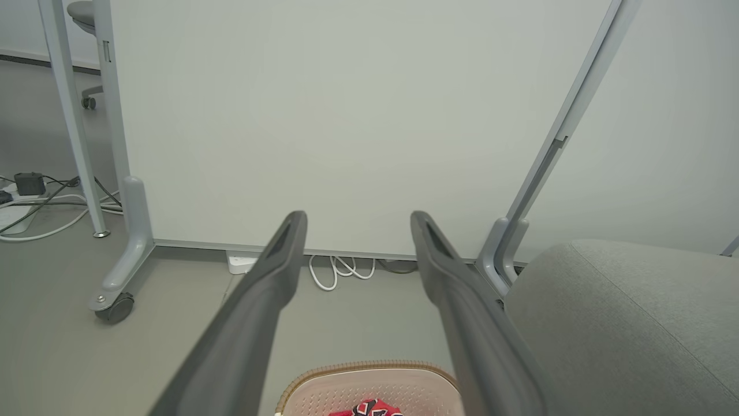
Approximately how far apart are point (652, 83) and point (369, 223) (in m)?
0.811

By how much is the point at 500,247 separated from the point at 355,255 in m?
0.464

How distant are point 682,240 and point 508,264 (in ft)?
2.583

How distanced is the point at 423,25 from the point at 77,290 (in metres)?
0.922

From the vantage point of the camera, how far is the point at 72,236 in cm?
72.0

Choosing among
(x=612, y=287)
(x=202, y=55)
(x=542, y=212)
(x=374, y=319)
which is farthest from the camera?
(x=542, y=212)

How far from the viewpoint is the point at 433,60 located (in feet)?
1.904

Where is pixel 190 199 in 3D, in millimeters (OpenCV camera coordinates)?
(-406, 1, 641)

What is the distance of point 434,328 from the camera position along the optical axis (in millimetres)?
725

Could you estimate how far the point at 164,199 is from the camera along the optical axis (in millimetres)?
629

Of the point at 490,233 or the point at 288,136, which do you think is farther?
the point at 490,233

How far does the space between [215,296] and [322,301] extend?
0.834 feet

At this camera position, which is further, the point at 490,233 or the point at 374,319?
the point at 490,233

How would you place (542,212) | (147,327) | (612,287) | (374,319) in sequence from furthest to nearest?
(542,212) → (374,319) → (147,327) → (612,287)

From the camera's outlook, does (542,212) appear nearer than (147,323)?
No

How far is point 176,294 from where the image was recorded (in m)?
0.643

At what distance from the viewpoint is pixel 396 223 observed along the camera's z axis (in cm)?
77.4

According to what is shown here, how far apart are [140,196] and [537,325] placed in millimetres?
886

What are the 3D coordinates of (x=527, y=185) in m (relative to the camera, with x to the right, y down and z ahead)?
(0.447, -0.040, 0.786)

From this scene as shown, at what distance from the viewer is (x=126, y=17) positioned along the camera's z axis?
459mm

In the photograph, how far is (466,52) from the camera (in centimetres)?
58.3

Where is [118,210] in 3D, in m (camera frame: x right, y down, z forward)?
(-0.762, 0.034, 0.840)

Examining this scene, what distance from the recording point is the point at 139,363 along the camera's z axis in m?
0.499
